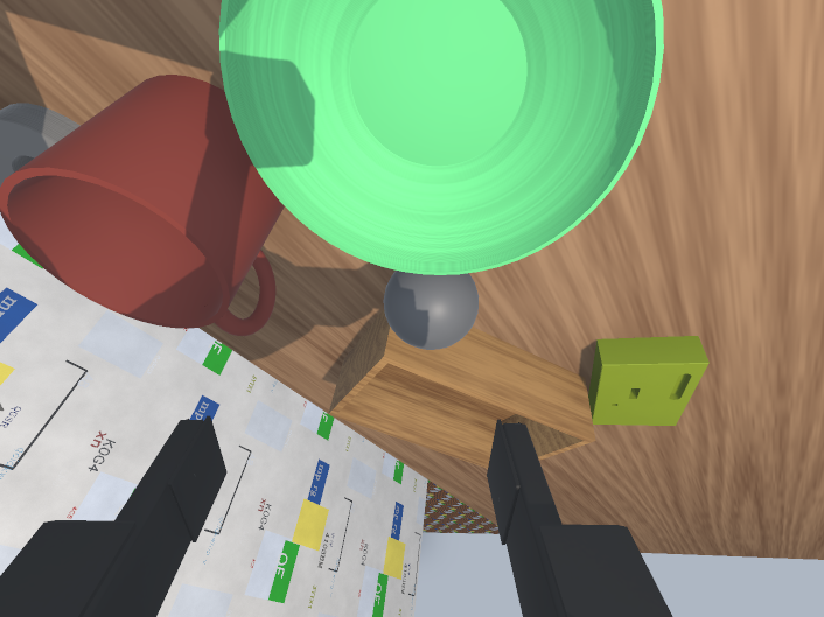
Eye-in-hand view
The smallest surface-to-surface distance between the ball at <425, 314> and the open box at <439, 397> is 0.7 centimeters.
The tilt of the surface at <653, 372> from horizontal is 0 degrees.
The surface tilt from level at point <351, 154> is 38 degrees.
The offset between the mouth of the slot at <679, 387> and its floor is 0.5 centimeters.
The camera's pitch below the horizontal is 40 degrees.
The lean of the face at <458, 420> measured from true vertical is 0 degrees.
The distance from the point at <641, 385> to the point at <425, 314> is 18.3 centimeters.
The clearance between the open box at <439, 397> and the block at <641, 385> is 0.5 centimeters.
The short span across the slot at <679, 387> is 0.8 centimeters.
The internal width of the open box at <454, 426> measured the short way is 9.9 centimeters.
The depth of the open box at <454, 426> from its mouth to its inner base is 4.8 centimeters.
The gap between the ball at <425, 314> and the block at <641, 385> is 10.4 centimeters.
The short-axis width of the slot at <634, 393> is 0.6 centimeters.
